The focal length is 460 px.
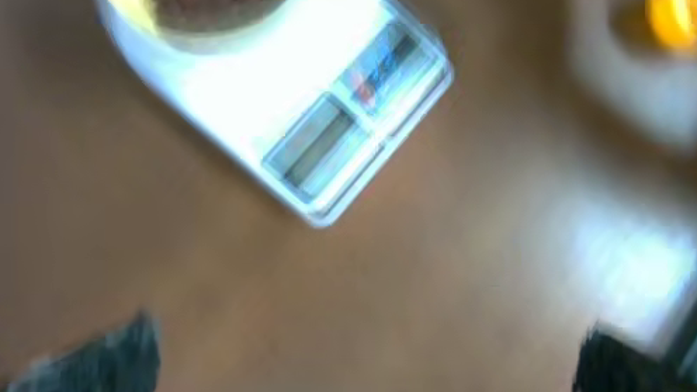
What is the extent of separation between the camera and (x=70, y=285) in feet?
0.97

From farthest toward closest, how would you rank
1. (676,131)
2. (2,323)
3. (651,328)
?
(676,131) → (651,328) → (2,323)

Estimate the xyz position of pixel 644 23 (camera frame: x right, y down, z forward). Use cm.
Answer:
(24.4, -14.3, 35.6)

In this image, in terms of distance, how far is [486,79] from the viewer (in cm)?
33.8

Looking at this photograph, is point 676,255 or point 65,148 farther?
point 676,255

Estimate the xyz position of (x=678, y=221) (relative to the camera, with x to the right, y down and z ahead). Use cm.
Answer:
(25.6, 2.0, 33.6)

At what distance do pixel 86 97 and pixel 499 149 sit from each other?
29.0cm

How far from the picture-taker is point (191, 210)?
0.31 meters

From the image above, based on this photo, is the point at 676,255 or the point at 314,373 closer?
the point at 314,373

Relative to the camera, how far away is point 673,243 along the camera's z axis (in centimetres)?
33.4

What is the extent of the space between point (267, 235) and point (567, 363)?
0.749 feet

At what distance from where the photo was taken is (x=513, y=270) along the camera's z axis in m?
0.32

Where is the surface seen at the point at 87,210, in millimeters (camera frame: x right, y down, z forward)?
(-168, 9, 304)

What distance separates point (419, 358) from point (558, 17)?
0.28 m

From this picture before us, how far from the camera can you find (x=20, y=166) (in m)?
0.30

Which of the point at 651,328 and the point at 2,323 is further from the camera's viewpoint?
the point at 651,328

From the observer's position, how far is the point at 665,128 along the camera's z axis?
34.6cm

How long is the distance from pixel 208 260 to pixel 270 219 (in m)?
0.05

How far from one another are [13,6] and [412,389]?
1.227 ft

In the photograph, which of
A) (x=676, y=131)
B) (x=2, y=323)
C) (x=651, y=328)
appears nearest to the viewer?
(x=2, y=323)

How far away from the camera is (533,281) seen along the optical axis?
32.1cm

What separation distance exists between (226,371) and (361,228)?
0.13 meters

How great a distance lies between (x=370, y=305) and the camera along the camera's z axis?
31.0 cm
